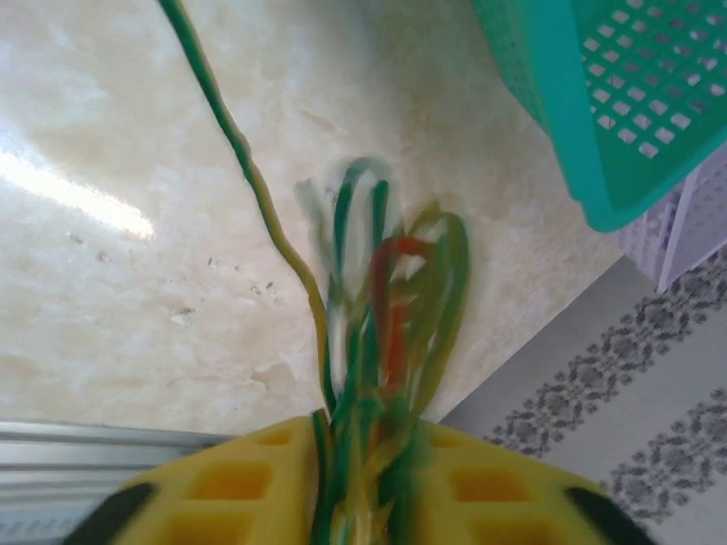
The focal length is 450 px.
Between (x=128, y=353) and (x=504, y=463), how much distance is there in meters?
0.253

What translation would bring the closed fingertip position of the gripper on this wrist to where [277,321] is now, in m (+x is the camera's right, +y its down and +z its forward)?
(-0.056, -0.002, 0.221)

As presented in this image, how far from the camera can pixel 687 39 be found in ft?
0.787

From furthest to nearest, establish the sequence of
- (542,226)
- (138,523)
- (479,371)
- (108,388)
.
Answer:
1. (479,371)
2. (542,226)
3. (108,388)
4. (138,523)

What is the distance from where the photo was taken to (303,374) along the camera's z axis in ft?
1.235

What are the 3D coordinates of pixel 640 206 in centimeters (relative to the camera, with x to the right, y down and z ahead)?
(15.0, -3.7, 23.4)

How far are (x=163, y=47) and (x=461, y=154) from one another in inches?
7.59

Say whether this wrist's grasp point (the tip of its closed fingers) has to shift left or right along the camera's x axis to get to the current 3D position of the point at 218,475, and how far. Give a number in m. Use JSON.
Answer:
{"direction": "left", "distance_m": 0.023}

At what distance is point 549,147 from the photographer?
1.117 feet

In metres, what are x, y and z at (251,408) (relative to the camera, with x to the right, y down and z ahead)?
(-0.087, 0.109, 0.370)

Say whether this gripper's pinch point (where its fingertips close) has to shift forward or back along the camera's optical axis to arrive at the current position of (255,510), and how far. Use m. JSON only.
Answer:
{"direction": "back", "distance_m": 0.035}

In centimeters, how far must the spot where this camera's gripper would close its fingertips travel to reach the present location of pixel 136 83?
16.5

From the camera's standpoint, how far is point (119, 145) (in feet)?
0.620

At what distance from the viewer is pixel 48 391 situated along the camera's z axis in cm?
25.4

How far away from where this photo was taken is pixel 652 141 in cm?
23.6

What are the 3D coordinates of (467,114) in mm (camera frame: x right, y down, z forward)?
(69, -101, 277)

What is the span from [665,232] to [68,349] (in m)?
0.443

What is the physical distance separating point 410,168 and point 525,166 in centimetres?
11.4

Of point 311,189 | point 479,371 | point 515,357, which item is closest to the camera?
point 311,189

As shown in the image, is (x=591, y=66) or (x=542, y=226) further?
(x=542, y=226)

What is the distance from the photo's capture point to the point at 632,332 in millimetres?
605

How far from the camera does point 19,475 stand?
0.285 m

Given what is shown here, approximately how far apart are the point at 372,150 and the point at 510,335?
14.83 inches

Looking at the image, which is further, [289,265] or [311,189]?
[289,265]

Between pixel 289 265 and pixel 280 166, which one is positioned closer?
pixel 280 166

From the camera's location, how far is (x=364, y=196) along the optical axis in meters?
0.278

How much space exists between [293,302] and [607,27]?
0.257 meters
